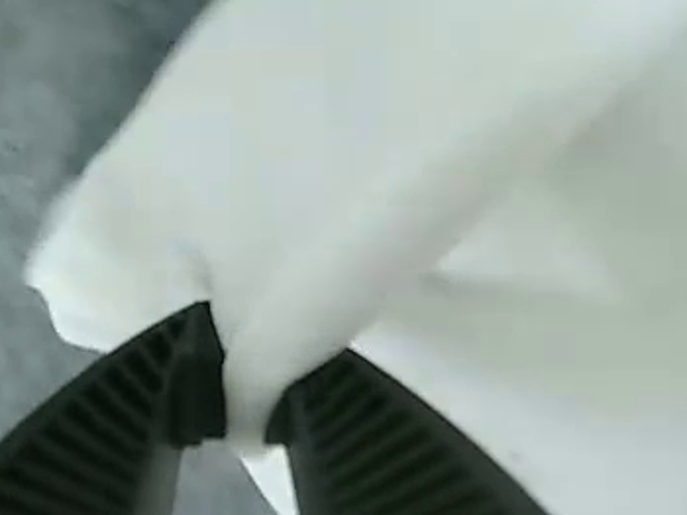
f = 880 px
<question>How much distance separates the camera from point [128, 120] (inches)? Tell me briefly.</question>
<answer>Point [128, 120] lies at roughly 6.7 inches from the camera.</answer>
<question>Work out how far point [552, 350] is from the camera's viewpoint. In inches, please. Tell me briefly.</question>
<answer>Seen from the camera, point [552, 350] lies at a depth of 6.1 inches.</answer>
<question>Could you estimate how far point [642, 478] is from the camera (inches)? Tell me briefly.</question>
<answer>The distance from the camera to point [642, 478] is 6.2 inches.</answer>
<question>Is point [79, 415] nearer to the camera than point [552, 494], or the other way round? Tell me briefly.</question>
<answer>Of point [552, 494] and point [79, 415], the lower depth value goes to point [79, 415].</answer>
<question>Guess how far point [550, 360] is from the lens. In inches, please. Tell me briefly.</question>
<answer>Point [550, 360] sits 6.1 inches from the camera.</answer>
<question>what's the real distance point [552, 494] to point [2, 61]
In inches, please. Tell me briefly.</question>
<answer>The segment joining point [552, 494] and point [2, 61] has a length of 5.2 inches.</answer>
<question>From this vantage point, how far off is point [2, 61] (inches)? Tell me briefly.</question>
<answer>The z-distance from the camera to point [2, 61] is 6.8 inches.</answer>
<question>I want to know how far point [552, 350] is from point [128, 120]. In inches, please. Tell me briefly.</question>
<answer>In the real scene, point [552, 350] and point [128, 120] are separated by 3.5 inches, point to point.</answer>
